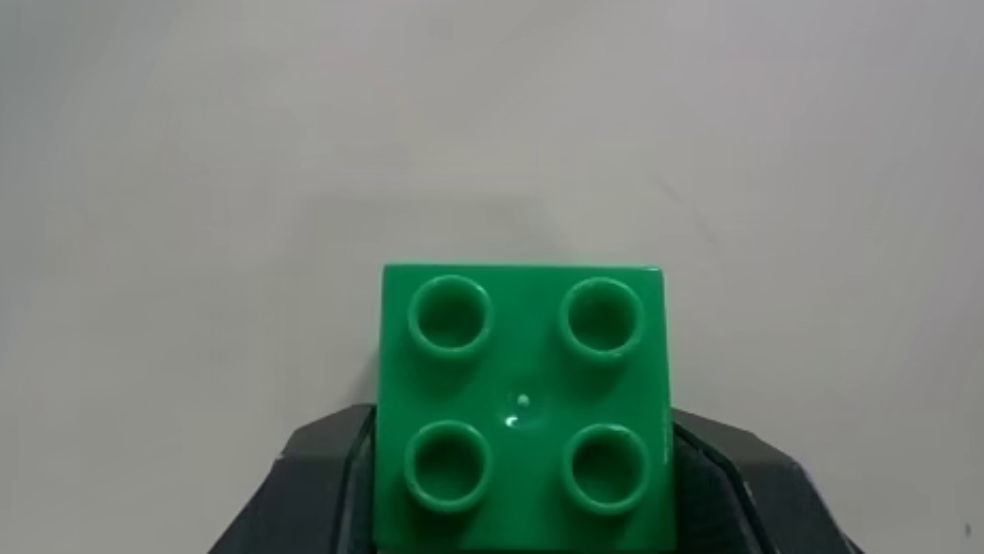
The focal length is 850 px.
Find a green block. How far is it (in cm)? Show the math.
Location: (522, 373)
Edges: (380, 409), (669, 409)
Size in pixels = 669 - 380 = 289 px
Physical size ≈ 3.1 cm
Depth = focal length * physical size / size in pixels = 850 * 3.1 / 289 = 9.1 cm
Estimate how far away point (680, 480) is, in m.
0.088
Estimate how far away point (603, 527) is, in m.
0.088
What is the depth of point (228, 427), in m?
0.104
